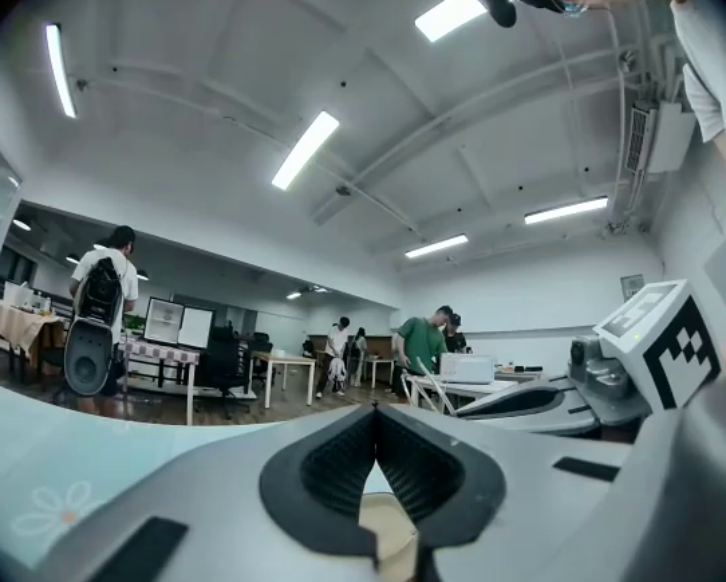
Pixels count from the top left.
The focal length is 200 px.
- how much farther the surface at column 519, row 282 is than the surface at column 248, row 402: 0.9 m.
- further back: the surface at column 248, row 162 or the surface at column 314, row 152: The surface at column 248, row 162.
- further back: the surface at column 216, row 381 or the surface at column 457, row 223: The surface at column 457, row 223.
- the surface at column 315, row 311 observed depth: 5.9 m.
